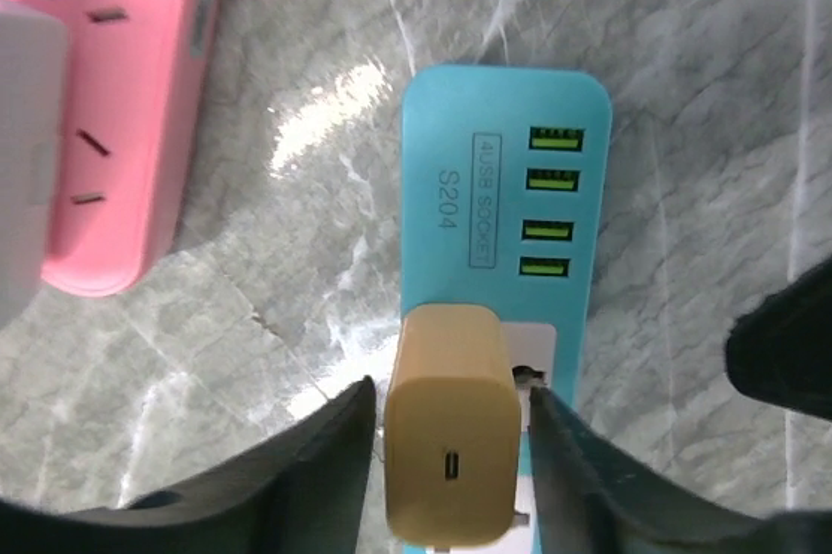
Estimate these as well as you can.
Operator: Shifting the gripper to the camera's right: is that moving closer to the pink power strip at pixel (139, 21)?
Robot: no
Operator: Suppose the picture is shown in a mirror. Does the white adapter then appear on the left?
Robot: no
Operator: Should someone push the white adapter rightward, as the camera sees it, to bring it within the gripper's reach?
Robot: yes
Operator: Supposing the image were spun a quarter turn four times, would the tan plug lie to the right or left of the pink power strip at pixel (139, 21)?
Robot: right
